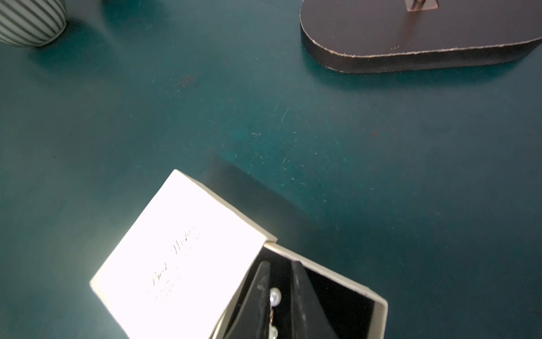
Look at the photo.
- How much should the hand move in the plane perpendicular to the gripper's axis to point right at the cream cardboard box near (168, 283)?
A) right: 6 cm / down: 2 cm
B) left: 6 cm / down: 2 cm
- B
